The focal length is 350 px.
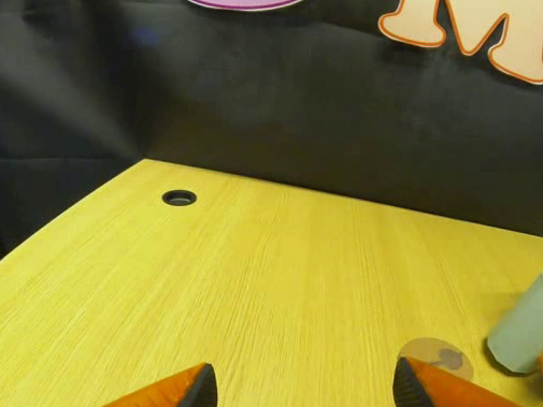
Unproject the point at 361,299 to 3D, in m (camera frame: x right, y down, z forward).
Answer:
(0.104, 0.127, 0.377)

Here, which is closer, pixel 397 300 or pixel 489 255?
pixel 397 300

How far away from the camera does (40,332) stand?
0.832 feet

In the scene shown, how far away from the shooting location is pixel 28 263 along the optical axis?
336 mm

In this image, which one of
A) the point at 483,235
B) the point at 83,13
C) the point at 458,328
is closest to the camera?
the point at 458,328

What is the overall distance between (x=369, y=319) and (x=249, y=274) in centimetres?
14.9

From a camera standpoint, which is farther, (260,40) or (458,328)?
(260,40)

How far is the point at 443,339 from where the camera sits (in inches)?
12.56

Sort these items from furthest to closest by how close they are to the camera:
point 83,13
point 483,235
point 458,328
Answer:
point 483,235, point 83,13, point 458,328

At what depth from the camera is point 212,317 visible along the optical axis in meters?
0.321

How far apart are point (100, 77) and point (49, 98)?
0.104 metres

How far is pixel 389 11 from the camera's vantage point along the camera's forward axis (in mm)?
451

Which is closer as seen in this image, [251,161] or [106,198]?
[106,198]

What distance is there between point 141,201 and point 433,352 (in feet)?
1.535

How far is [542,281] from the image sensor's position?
246 millimetres

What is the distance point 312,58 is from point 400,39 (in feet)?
0.494

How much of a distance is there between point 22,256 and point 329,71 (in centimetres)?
54.3

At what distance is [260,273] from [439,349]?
22.8 centimetres

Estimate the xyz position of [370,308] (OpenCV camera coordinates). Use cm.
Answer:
(11.2, 13.6, 36.3)

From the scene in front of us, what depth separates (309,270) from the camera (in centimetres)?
41.8

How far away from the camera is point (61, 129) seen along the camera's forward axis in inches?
21.11

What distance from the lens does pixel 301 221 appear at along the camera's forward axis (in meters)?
0.531

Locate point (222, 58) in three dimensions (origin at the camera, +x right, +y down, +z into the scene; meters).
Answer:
(-0.087, -0.274, 0.523)
